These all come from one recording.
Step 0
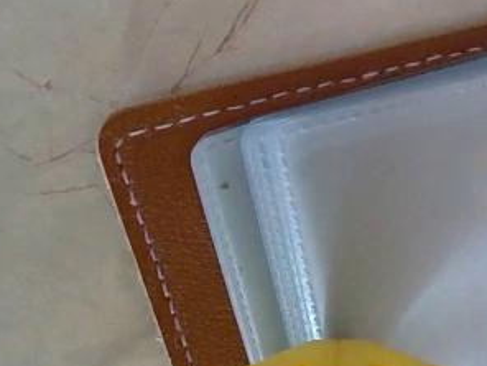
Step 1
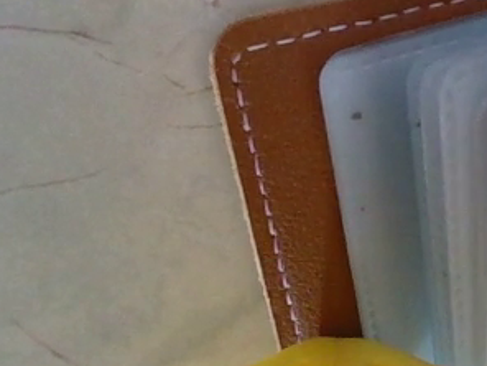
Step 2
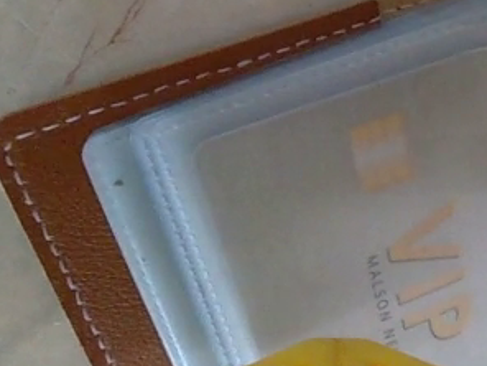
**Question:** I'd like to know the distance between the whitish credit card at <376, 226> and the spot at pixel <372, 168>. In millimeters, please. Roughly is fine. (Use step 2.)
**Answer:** 10 millimeters

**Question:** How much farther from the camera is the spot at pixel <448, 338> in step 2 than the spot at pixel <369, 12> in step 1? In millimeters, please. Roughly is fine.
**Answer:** 43 millimeters

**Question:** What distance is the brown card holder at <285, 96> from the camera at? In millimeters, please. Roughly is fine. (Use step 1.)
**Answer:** 76 millimeters

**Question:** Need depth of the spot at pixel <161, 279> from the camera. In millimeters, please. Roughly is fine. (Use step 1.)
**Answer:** 87 millimeters

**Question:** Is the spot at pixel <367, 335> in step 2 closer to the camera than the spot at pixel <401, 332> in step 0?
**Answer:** nope

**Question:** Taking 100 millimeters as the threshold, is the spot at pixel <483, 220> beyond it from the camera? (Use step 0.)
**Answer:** nope

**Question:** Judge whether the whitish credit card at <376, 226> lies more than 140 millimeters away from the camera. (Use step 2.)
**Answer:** nope

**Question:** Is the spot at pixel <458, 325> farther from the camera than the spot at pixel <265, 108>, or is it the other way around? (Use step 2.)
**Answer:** the spot at pixel <458, 325>

